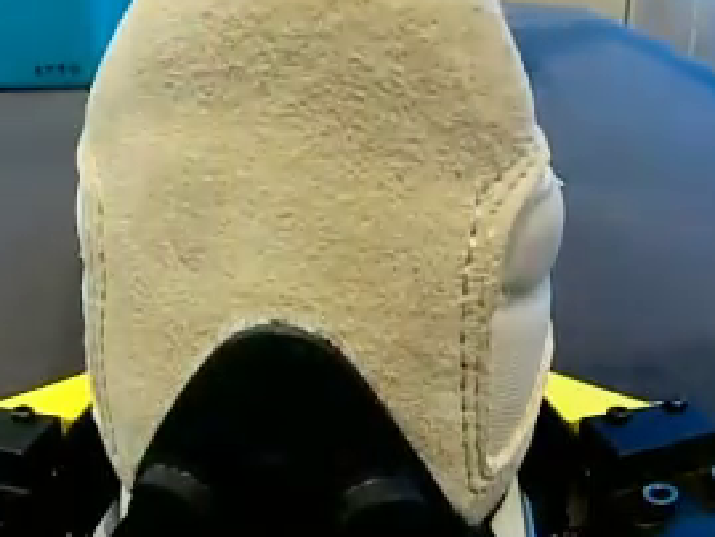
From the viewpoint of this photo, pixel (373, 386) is 0.071m away.
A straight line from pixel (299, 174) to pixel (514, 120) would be 0.029m long.
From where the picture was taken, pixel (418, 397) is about 0.072m away.
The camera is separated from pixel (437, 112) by 0.068m.
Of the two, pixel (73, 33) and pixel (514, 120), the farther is pixel (73, 33).
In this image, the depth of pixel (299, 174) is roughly 0.068m.
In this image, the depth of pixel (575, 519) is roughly 0.085m.
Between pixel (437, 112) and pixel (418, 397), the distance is 0.036m.
